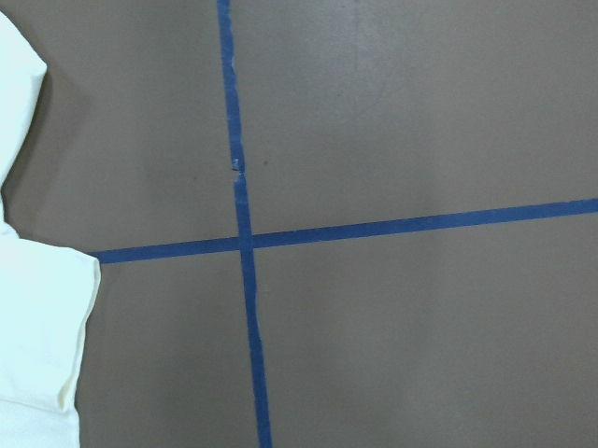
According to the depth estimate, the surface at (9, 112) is 0.325 m from the camera.
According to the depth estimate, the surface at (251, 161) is 0.322 m from the camera.
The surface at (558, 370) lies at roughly 0.303 m from the camera.
